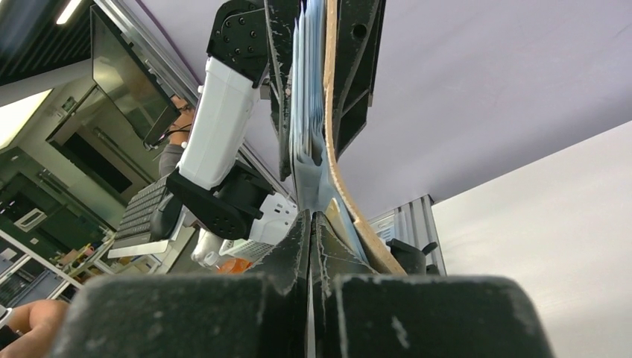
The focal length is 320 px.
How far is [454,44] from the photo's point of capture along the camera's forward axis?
574 millimetres

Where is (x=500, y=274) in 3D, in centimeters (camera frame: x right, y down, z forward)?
(29.0, 14.8, 49.9)

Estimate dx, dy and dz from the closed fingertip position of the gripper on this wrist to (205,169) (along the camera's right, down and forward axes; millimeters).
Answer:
(-129, -29, 237)

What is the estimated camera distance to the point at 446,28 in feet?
1.843

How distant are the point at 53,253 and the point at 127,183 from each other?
130.1 centimetres

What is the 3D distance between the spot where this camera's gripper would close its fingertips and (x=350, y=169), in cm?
61.4

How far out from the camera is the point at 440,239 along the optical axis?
0.634m

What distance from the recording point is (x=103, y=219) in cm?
480.8

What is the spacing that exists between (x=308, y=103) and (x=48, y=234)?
5.544 metres

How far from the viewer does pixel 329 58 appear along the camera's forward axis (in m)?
0.154

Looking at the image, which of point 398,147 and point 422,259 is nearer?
point 422,259

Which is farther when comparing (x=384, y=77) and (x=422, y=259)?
(x=384, y=77)

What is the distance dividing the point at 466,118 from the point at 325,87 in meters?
0.581

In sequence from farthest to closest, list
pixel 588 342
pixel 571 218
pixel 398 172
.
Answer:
pixel 398 172
pixel 571 218
pixel 588 342

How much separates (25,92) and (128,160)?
1516 millimetres

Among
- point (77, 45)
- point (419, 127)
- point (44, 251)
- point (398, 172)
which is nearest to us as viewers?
point (419, 127)

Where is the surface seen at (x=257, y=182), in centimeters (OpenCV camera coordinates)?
(-7.9, 0.3, 44.8)

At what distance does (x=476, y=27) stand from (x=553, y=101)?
21.1cm

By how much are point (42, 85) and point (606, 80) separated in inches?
193.70

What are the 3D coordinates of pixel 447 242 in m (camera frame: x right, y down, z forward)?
(0.255, 0.118, 0.615)

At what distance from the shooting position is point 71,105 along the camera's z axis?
14.709 feet

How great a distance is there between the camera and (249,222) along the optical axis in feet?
1.395

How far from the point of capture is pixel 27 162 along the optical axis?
14.394ft

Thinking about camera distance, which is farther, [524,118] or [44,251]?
[44,251]

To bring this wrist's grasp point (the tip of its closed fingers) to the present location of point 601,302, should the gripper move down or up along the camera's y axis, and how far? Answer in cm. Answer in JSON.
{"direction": "down", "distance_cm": 13.3}

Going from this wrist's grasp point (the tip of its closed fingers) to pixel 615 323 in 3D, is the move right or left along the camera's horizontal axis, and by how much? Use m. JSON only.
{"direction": "right", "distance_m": 0.349}

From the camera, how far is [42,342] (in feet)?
2.468
